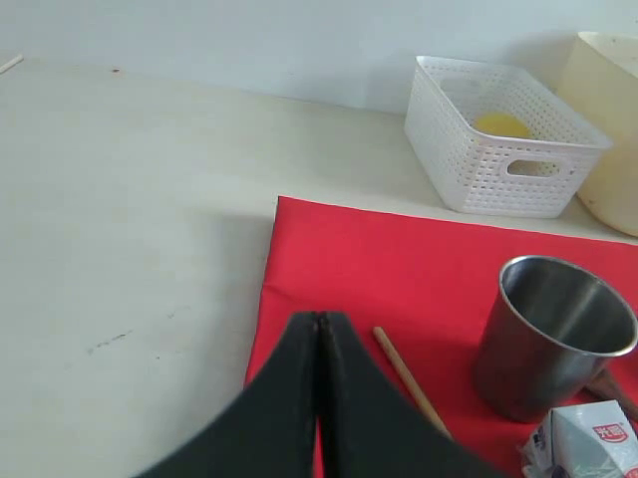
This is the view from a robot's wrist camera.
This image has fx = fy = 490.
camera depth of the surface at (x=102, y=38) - 25 in
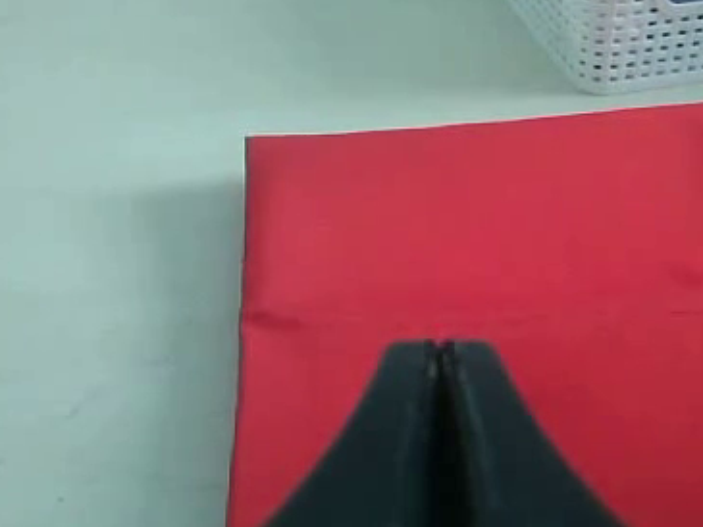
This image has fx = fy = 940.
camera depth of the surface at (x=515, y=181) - 16 in
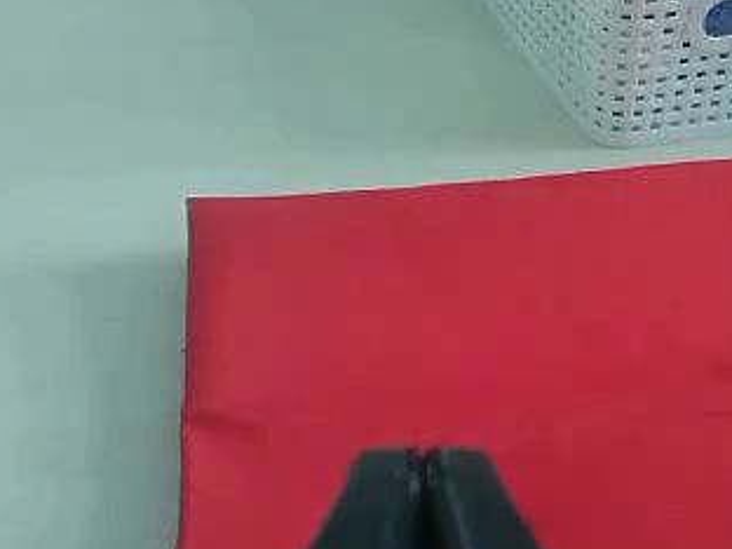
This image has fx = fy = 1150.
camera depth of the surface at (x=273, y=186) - 19 in
